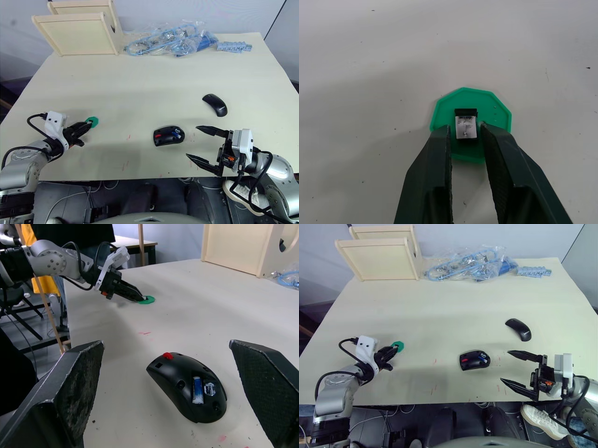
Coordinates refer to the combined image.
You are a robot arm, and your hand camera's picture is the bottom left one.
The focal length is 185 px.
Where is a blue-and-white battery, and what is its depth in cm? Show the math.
Position in the image: (197, 389)
Edge pixels: (198, 376), (198, 403)
Size in the image = 403 − 376 = 27 px
Actual size ≈ 3.0 cm
Distance = focal length × actual size ÷ size in the image = 185 × 3.0 ÷ 27 = 20.6 cm
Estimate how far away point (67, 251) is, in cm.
39.5
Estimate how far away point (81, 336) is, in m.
0.346
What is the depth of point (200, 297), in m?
0.483
